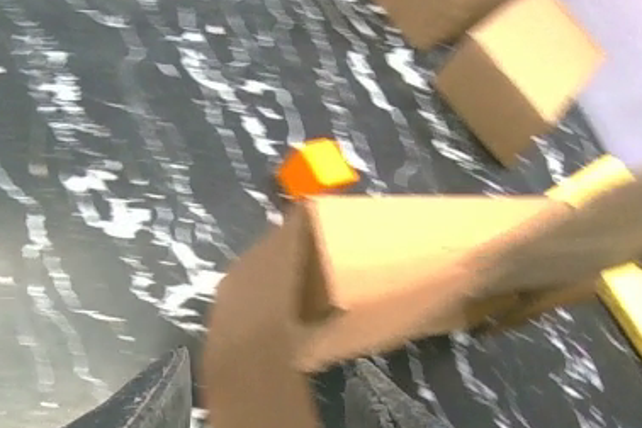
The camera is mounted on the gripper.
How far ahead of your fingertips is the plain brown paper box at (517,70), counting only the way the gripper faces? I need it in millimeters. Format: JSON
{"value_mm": 376}
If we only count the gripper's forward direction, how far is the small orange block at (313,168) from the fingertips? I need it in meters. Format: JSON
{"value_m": 0.217}
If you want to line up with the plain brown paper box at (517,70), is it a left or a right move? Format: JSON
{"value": "right"}
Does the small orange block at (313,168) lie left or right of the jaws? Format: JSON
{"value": "right"}
